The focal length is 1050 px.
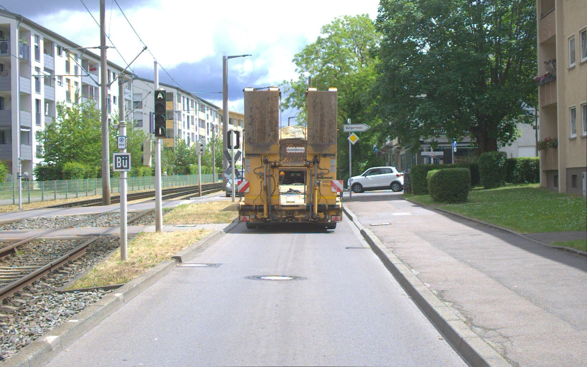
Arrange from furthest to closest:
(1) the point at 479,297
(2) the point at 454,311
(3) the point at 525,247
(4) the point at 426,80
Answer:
(4) the point at 426,80, (3) the point at 525,247, (1) the point at 479,297, (2) the point at 454,311

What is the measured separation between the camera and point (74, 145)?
249 feet

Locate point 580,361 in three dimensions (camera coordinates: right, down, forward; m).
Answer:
(2.13, 1.32, 7.70)

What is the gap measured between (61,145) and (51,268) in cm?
6058

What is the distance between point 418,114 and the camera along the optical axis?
183ft

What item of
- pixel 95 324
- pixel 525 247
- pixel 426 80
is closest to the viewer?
pixel 95 324

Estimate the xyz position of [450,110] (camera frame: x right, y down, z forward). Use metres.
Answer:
(7.47, -3.24, 49.15)

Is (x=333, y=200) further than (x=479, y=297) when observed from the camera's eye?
Yes

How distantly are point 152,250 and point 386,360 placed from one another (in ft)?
36.2

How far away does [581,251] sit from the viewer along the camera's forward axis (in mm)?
16536

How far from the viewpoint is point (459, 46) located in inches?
1914

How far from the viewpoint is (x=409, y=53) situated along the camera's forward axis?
1934 inches

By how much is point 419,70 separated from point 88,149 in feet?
113

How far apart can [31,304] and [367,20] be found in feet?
210

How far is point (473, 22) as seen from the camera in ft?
159

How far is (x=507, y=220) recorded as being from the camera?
24.9 meters

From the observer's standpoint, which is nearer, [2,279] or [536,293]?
[536,293]

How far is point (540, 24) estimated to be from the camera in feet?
155

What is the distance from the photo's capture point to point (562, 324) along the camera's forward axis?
374 inches

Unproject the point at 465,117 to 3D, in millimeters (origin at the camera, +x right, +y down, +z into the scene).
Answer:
(8667, -3072, 52073)

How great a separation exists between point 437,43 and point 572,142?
32.6 feet

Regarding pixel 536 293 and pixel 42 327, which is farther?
pixel 536 293

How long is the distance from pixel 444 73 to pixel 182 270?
37.1 meters
